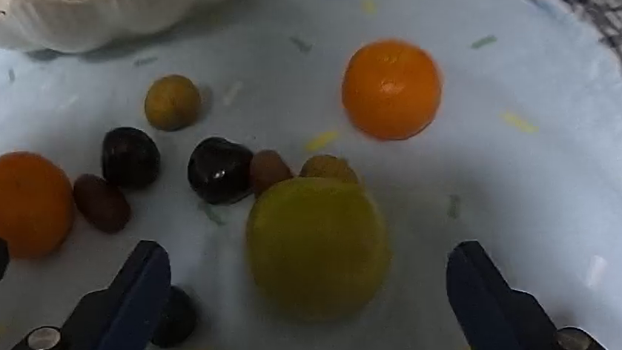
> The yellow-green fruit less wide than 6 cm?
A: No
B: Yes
B
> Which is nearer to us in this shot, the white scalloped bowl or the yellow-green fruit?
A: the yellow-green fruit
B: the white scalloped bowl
A
